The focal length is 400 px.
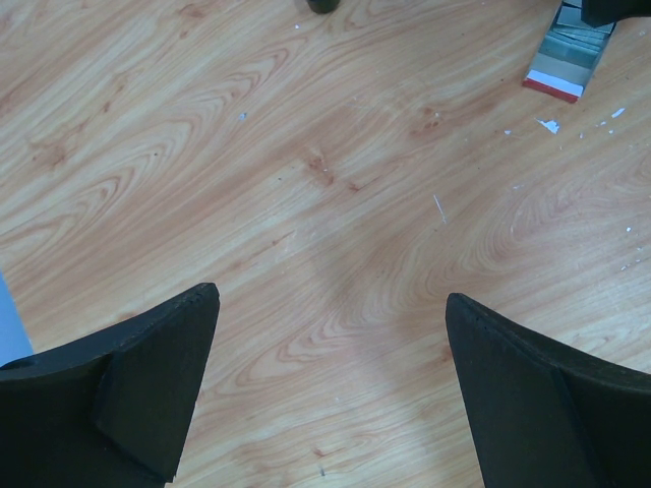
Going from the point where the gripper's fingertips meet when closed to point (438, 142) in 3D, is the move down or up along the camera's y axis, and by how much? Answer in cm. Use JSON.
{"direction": "up", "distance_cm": 9.5}

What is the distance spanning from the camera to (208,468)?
12.96 inches

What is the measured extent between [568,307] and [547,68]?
6.44 inches

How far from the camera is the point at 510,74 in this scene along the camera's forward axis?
28.0cm

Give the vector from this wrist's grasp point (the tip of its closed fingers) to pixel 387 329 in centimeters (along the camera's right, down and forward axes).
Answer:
(4.2, 4.3, 14.8)

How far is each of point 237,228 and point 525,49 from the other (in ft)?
0.828

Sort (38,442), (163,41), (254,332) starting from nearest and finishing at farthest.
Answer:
(38,442) < (254,332) < (163,41)

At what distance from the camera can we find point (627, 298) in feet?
0.857

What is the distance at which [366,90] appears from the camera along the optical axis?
30.3 cm

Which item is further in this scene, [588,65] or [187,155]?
[187,155]

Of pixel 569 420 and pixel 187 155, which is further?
pixel 187 155

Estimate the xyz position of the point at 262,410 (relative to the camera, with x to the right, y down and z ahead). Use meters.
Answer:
(-0.055, 0.131, 0.319)

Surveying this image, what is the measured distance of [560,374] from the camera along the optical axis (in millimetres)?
75

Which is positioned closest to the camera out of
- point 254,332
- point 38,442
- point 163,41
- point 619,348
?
point 38,442

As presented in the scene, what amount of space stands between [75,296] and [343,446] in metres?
0.273

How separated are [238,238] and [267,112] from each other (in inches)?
4.14

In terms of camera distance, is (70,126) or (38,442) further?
(70,126)

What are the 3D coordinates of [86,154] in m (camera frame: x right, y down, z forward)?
(-0.225, -0.086, 0.361)

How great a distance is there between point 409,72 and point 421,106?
2.8 centimetres

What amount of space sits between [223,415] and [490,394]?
27.6cm

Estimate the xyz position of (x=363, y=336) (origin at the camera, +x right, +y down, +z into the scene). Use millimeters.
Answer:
(24, 67, 301)

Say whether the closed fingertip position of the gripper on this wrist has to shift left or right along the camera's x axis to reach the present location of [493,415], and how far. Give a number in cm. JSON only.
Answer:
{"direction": "right", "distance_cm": 4.3}

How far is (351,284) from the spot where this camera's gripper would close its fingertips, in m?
0.155

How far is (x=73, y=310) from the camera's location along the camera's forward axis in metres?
0.362

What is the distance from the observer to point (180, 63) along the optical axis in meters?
0.340

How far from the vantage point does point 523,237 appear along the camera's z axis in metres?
0.276

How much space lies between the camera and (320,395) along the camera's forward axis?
308mm
